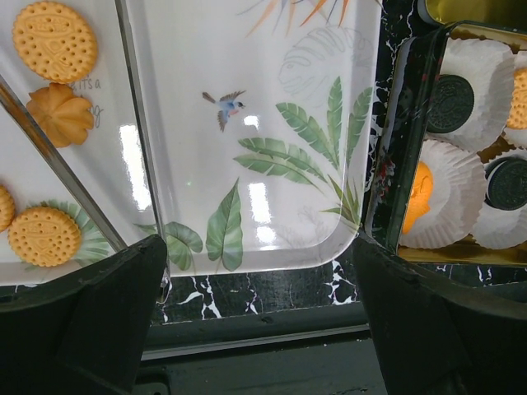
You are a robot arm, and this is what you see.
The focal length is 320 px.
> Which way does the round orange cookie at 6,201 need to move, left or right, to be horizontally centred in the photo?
Right.
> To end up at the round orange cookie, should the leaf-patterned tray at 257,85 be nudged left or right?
Left.
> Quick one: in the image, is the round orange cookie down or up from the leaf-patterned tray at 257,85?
Down.
